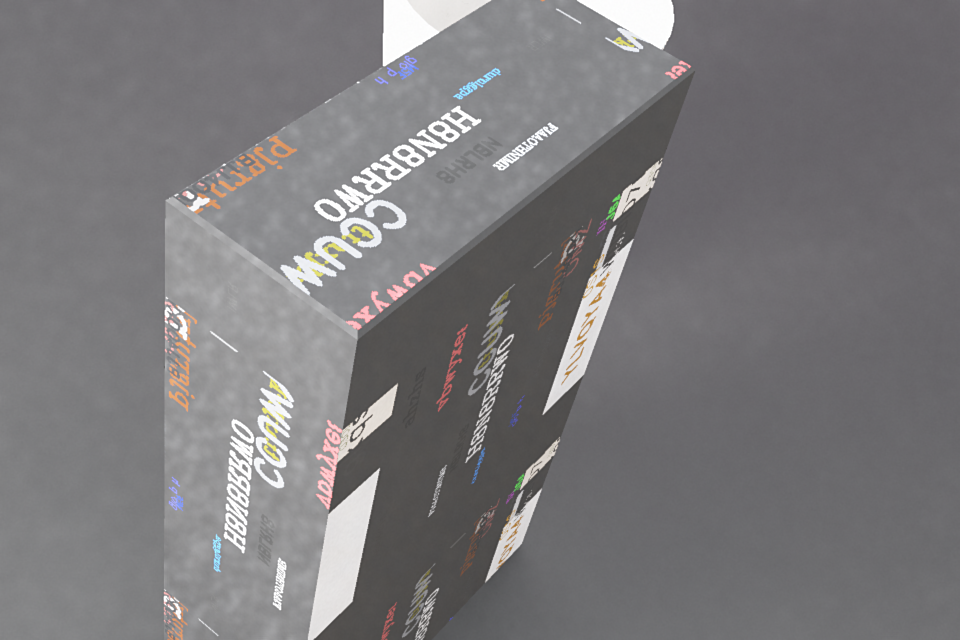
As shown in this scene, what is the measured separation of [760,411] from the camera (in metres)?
0.413

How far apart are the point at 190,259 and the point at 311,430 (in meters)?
0.033

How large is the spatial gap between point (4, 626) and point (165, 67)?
22.5 cm

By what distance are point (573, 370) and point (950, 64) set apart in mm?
346

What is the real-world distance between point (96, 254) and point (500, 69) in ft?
0.704

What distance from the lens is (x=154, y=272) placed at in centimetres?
40.7

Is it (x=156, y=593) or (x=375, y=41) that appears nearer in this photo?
(x=156, y=593)

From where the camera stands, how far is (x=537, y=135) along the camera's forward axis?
223 millimetres

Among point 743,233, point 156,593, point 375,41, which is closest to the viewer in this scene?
point 156,593

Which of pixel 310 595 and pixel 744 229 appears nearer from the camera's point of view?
pixel 310 595

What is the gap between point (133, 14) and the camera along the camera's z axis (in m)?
0.491

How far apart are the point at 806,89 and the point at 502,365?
32.9 cm

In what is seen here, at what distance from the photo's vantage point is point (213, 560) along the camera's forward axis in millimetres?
256

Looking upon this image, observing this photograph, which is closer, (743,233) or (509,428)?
(509,428)

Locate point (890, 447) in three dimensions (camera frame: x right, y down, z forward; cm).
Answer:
(12.9, 4.0, 41.3)

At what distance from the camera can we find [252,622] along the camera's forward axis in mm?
261

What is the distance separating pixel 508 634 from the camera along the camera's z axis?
344 millimetres

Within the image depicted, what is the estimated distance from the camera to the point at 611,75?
238 millimetres

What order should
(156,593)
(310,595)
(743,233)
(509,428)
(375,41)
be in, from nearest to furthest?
(310,595) < (509,428) < (156,593) < (743,233) < (375,41)

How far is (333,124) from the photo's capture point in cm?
21.5

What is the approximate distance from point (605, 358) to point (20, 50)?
0.234m

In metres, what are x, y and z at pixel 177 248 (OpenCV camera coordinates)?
(-0.047, -0.011, 0.203)

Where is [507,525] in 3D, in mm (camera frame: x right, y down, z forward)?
(7, 52, 335)
